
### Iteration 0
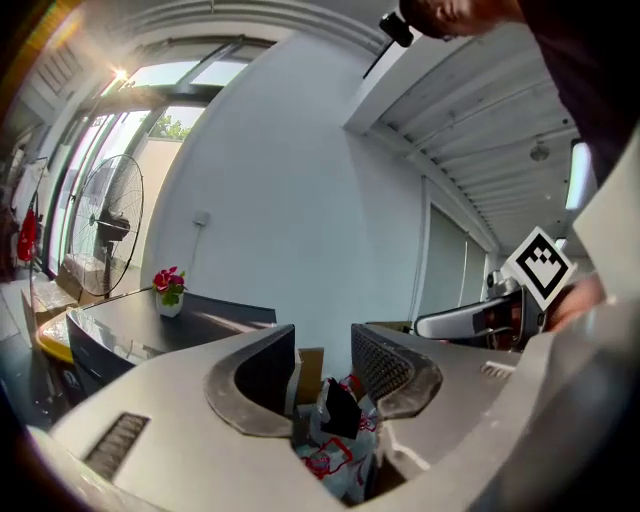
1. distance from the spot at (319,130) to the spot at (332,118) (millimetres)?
245
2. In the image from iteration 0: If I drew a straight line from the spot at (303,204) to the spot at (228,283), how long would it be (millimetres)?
726
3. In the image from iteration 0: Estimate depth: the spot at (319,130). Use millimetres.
1079

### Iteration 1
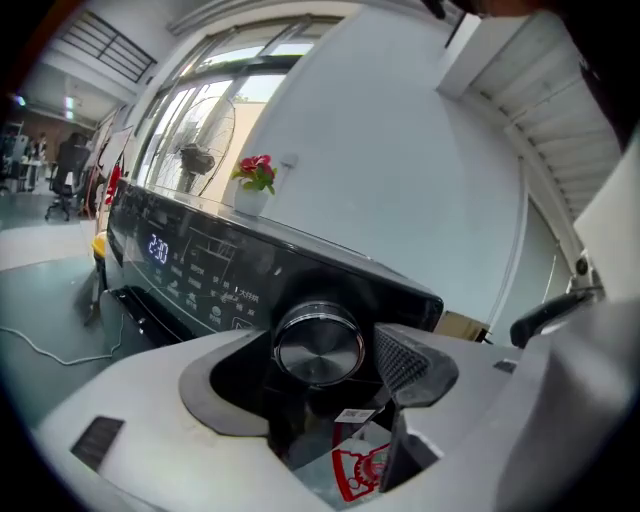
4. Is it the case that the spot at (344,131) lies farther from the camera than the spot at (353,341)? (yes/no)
Yes.

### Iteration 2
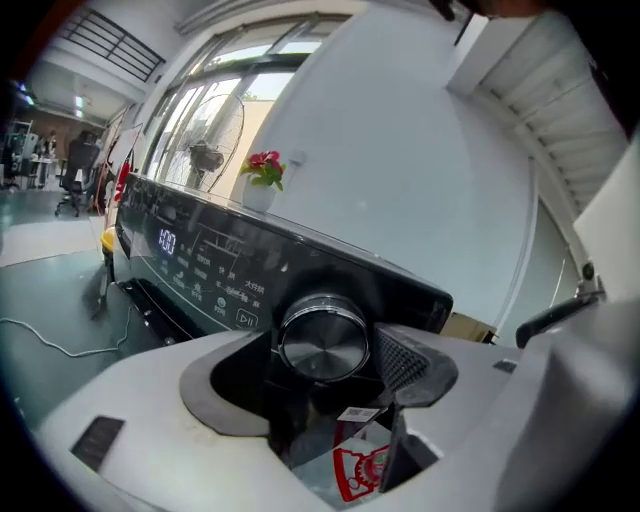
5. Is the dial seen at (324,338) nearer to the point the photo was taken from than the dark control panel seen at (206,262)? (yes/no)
Yes.
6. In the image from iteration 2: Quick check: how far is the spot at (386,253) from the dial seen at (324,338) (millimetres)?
844
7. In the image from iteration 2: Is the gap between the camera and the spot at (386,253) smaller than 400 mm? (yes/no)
No.
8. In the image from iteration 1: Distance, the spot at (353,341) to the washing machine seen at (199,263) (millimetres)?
140
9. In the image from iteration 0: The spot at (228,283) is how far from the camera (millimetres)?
850
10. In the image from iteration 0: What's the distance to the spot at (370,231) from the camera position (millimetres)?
1230
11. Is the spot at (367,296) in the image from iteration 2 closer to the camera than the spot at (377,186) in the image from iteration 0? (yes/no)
Yes.
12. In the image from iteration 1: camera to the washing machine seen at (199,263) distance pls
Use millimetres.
107
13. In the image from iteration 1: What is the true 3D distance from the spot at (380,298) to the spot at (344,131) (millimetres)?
1076
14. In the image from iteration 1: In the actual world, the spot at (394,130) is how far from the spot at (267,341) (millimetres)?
1224
